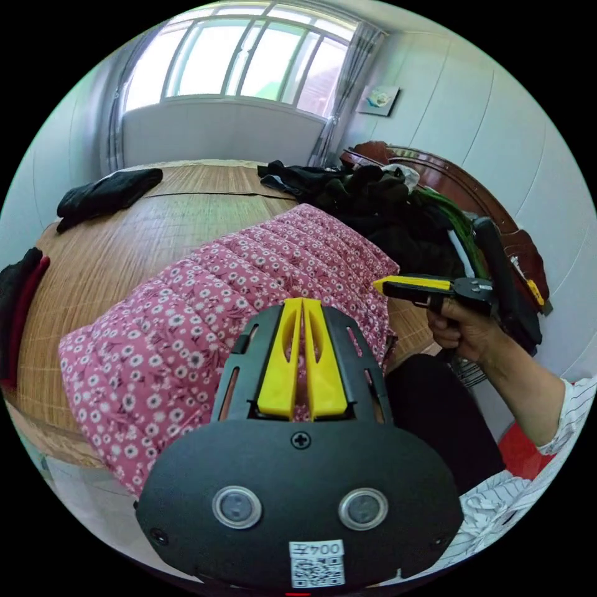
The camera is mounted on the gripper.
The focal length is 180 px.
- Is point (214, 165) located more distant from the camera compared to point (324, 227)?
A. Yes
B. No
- A
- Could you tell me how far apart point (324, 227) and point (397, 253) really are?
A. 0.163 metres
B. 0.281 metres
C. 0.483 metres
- B
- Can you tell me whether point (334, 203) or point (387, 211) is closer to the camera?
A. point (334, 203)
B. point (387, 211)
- B
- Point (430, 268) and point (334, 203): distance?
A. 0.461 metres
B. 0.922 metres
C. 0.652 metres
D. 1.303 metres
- A
